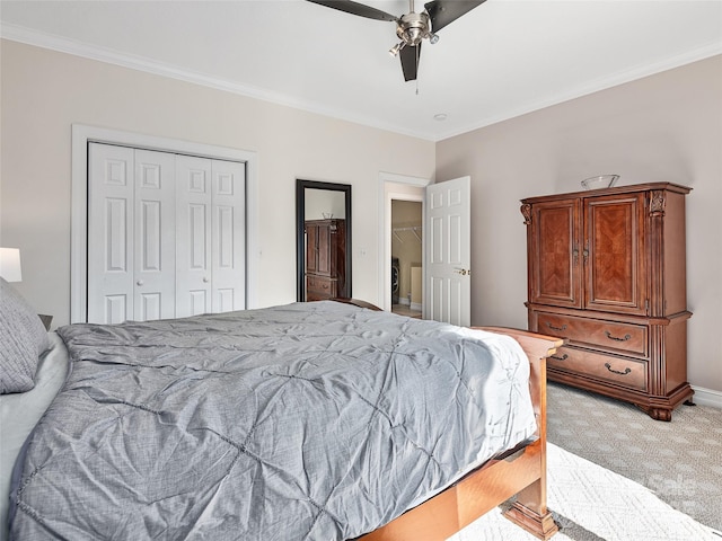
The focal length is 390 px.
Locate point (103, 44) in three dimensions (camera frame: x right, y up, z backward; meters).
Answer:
(-1.91, 1.67, -2.88)

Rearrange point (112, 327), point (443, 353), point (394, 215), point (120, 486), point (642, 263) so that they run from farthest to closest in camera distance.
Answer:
point (394, 215), point (642, 263), point (112, 327), point (443, 353), point (120, 486)

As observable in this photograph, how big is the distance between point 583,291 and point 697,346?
93 centimetres

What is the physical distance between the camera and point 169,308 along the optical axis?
3312mm

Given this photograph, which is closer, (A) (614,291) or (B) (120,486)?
(B) (120,486)

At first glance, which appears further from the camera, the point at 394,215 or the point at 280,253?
the point at 394,215

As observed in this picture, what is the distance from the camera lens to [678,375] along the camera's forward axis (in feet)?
9.62

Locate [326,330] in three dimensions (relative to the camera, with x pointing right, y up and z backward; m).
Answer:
(-0.15, -0.27, -1.75)

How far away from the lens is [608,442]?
7.89 ft

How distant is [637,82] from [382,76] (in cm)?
218

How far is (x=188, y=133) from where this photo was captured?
11.1ft

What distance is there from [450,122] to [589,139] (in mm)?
1527

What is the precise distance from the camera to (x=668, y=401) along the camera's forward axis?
2721 millimetres

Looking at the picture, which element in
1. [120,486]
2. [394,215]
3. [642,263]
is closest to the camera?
[120,486]

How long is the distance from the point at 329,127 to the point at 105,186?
2217 mm

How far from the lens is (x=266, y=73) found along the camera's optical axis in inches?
133

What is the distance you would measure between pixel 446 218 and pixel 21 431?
14.5ft

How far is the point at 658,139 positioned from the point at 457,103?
1.79 metres

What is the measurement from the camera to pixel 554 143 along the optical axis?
12.9 ft

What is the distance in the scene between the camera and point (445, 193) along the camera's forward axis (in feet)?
15.5

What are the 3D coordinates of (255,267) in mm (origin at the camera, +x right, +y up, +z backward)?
(-1005, 27, -3719)

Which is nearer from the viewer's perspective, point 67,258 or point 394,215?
point 67,258

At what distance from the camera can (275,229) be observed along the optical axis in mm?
3865
